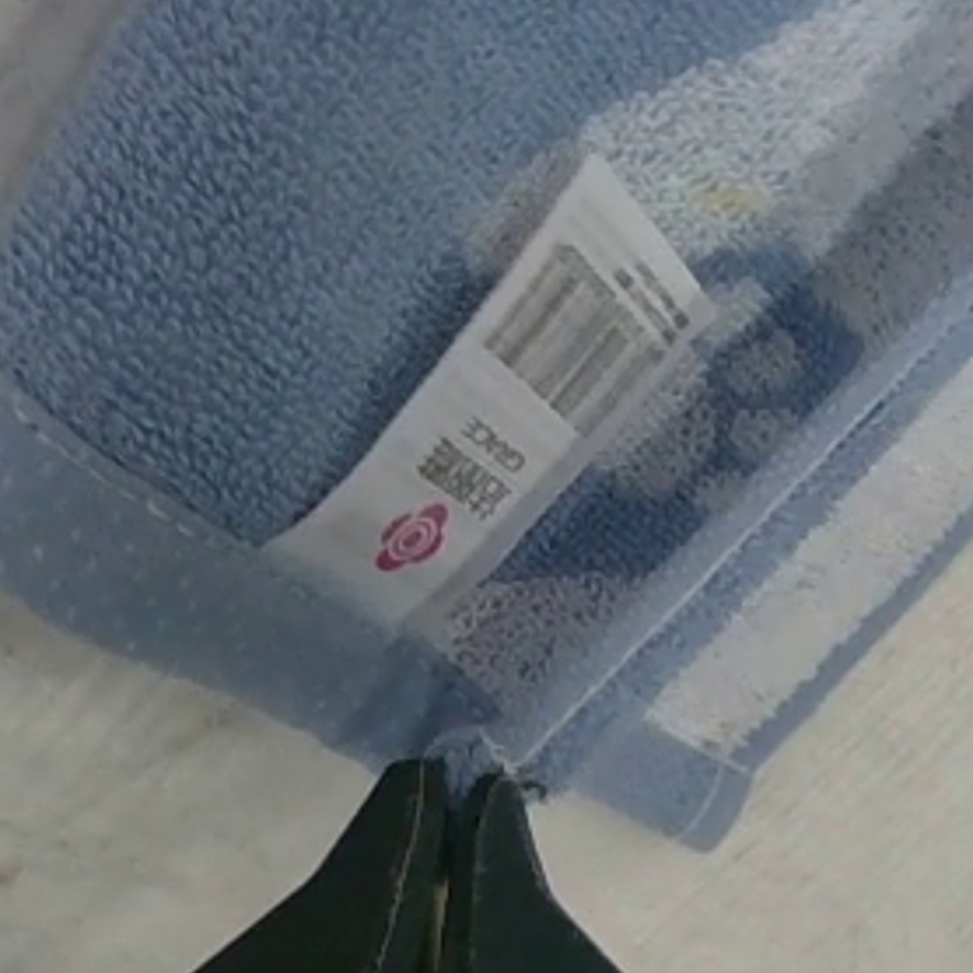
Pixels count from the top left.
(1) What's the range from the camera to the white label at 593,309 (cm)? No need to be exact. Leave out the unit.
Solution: 14
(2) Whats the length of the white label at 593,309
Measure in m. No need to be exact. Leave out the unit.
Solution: 0.05
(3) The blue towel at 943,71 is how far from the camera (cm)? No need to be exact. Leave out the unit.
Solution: 14
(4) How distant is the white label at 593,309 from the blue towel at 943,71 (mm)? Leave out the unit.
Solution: 45
